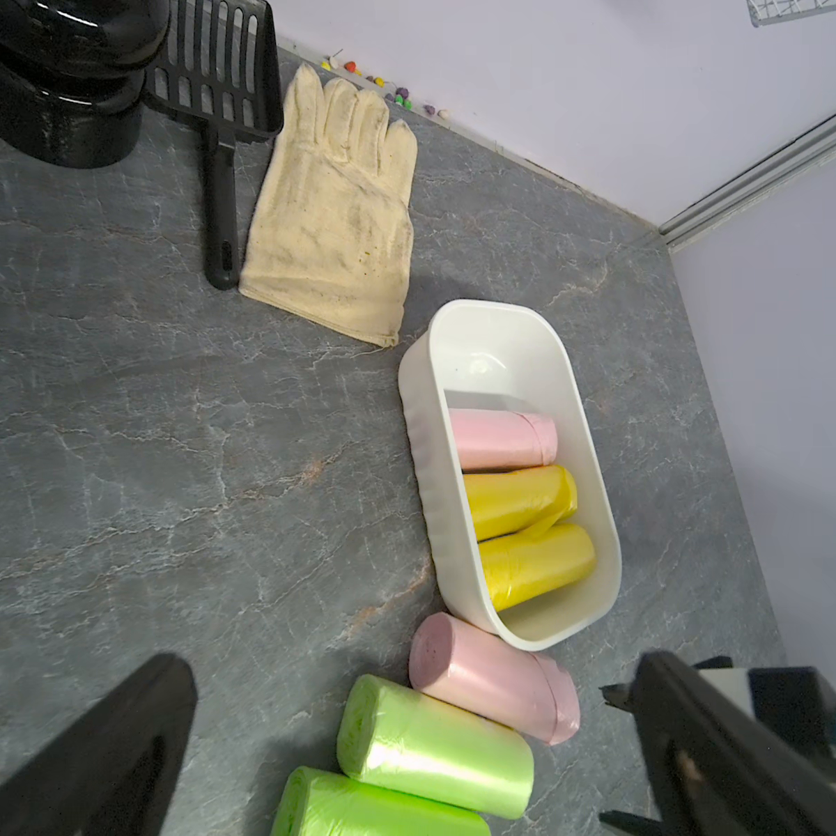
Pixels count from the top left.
### teleop check: sideways distance from claw to the green roll seen at (419, 747)?
right: 0.010 meters

### I need the approach-axis distance from the fingertips to the stained beige cloth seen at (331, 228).
approx. 0.352 meters

### Report the horizontal and vertical correction that brings the gripper in line with the stained beige cloth.
left: 0.060 meters, up: 0.040 meters

### Give the horizontal offset in the image from the fingertips to the pink trash-bag roll seen at (465, 669).
right: 0.040 meters

### Compute the distance from the fingertips to the plain white plastic storage box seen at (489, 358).
approx. 0.389 meters

